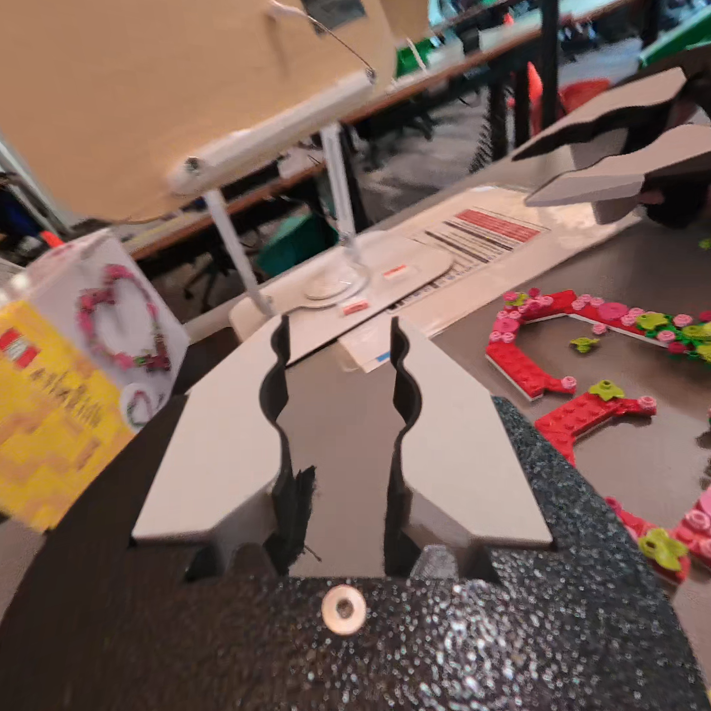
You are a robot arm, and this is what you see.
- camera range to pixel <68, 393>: 23 cm
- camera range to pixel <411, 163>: 341 cm
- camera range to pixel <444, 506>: 7 cm
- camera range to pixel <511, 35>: 166 cm
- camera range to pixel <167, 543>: 6 cm
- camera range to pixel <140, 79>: 23 cm
